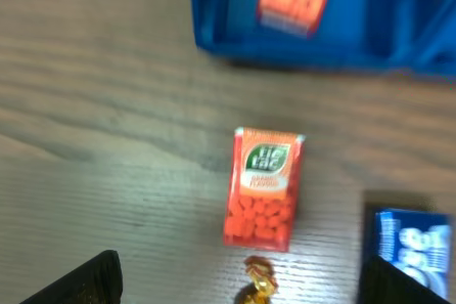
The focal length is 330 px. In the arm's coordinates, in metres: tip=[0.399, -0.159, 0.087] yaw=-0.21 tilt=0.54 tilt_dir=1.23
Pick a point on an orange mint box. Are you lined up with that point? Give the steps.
Orange mint box: pixel (263, 189)
Spot straight below the gripper: (232, 230)
Gap right in the image ~ 0.016 m
Gap up in the image ~ 0.022 m
Image right, in the arm's axes = (cos(yaw), sin(yaw)) = (cos(-0.21), sin(-0.21)) = (0.978, -0.208)
Image up, in the arm's axes = (-sin(yaw), cos(yaw)) = (0.208, 0.978)
Move = gap right * image right + gap up * image up = 0.016 * (0.978, -0.208) + 0.022 * (0.208, 0.978) = (0.020, 0.018) m
New position = tip + move = (0.399, -0.159) + (0.020, 0.018) = (0.419, -0.141) m
Distance to move = sqrt(0.020**2 + 0.018**2) = 0.027 m
Lined up (within 0.02 m)? 0.027 >= 0.02, so no
